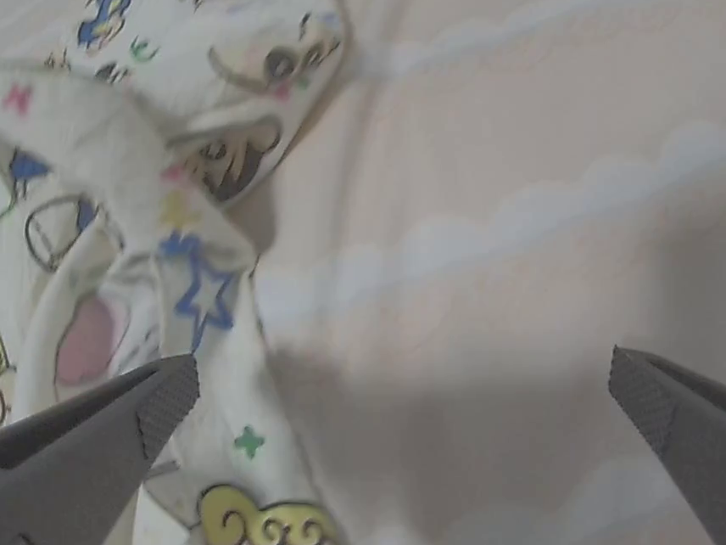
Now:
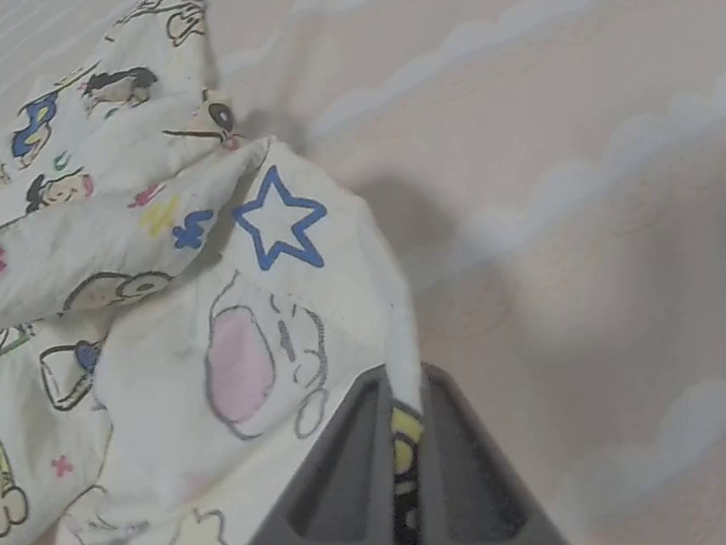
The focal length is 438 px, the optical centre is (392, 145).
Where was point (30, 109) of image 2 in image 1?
[101, 0]
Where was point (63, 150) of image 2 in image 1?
[141, 38]
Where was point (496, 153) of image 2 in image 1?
[624, 102]
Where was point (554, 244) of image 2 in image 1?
[681, 200]
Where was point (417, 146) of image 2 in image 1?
[541, 83]
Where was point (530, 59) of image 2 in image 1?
[657, 20]
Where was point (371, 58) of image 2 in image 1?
out of view
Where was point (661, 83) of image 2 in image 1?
out of view
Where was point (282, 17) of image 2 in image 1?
out of view
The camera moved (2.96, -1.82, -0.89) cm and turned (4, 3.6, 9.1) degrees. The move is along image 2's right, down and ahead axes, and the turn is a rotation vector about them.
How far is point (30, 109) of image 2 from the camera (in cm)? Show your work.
Same point in image 1: (101, 0)
Lens distortion: too large to triangulate
Depth by eye: about 22.4 cm
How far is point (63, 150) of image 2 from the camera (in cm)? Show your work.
Same point in image 1: (141, 38)
Lens distortion: too large to triangulate
Depth by eye: about 18.6 cm
